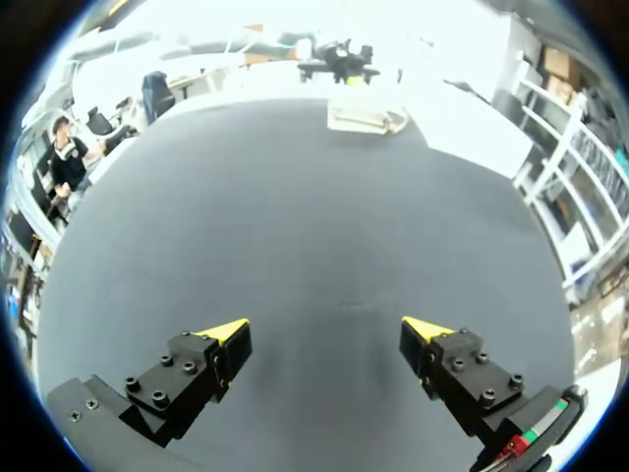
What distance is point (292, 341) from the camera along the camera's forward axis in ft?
0.595

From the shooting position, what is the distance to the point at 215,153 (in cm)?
35.3

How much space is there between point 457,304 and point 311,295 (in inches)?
6.89

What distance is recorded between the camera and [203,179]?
1.003 feet

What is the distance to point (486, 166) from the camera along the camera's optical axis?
41.2cm

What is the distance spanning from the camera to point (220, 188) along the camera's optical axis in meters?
0.293

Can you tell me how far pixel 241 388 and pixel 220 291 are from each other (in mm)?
105

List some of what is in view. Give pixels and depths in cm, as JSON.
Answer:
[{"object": "bag", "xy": [362, 113], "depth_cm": 41.3}]

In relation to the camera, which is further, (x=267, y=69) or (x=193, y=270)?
(x=267, y=69)

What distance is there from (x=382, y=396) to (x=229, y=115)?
69.8cm

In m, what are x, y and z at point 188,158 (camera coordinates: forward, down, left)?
(0.348, -0.182, 0.290)

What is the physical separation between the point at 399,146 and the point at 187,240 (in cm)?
43.8

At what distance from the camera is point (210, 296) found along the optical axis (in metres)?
0.198

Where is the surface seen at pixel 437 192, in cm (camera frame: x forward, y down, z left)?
(32.1, -9.2, -19.8)

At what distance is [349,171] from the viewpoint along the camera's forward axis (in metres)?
0.329

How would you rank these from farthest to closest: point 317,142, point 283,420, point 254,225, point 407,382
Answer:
point 317,142, point 254,225, point 407,382, point 283,420

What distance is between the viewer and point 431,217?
11.16 inches

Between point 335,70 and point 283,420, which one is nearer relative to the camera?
point 283,420
